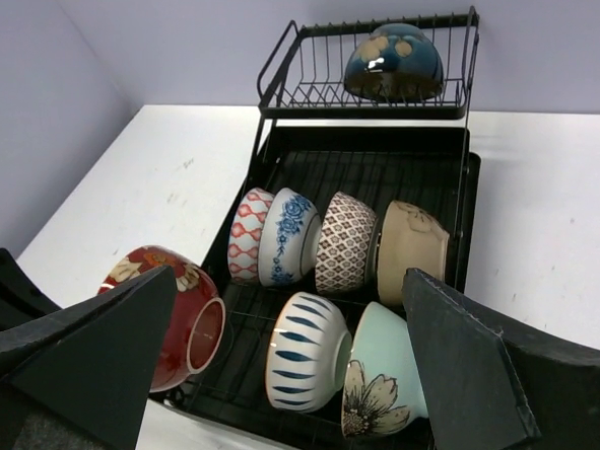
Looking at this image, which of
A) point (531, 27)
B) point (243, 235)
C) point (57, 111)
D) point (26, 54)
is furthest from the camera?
point (57, 111)

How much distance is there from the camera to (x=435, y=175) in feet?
1.80

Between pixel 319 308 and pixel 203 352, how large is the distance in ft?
0.35

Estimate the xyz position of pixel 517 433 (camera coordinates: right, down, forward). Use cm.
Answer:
(3.8, 3.7, 6.9)

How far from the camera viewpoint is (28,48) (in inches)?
30.47

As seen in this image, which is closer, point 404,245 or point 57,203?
point 404,245

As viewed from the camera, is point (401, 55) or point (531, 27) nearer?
point (401, 55)

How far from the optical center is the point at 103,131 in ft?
3.08

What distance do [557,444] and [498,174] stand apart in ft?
1.87

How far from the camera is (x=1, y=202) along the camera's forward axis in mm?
766

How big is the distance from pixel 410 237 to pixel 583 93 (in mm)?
409

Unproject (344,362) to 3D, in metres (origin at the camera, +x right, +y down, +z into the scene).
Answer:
(0.040, 0.124, 0.359)

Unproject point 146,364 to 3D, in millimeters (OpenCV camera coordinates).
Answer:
(-48, 44, 124)

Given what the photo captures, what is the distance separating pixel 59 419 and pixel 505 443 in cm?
8.8

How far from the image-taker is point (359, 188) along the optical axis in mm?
579

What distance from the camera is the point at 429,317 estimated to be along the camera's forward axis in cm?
11.8

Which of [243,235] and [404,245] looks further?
[243,235]

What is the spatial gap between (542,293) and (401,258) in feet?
0.68

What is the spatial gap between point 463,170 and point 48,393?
0.47 meters

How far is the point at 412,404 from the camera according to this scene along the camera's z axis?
1.020ft

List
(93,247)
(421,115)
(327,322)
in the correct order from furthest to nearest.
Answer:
(93,247), (421,115), (327,322)

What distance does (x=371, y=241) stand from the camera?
0.40m

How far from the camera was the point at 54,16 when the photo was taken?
80.6 cm
